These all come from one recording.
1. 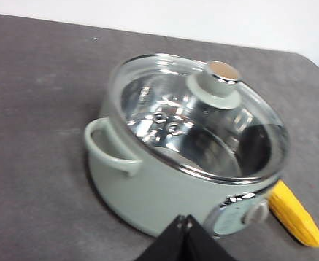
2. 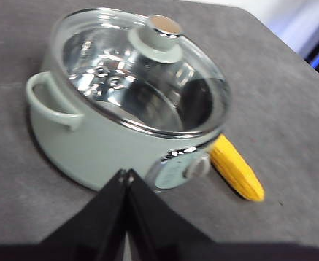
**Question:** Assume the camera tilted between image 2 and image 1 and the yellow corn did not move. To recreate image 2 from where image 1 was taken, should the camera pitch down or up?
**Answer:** down

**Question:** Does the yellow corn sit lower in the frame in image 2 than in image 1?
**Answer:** no

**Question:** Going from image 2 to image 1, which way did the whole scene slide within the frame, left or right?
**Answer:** right

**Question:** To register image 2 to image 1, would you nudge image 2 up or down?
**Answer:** down

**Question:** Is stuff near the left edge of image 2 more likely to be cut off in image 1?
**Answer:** no

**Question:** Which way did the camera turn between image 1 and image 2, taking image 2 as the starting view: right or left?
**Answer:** left

